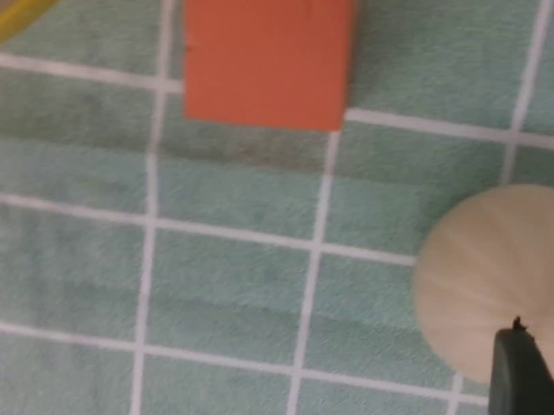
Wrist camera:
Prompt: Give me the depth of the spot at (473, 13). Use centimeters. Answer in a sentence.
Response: I'd estimate 15.9 centimeters.

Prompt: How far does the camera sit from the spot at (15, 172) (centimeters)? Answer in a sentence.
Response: It's roughly 19.0 centimeters from the lens.

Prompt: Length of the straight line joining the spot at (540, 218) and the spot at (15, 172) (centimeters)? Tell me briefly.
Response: Looks like 14.7 centimeters.

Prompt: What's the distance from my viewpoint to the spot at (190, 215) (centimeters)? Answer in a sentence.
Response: The spot at (190, 215) sits about 18.4 centimeters away.

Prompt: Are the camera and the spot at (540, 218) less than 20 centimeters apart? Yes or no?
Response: yes

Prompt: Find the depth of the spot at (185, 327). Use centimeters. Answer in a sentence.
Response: That's 19.2 centimeters.

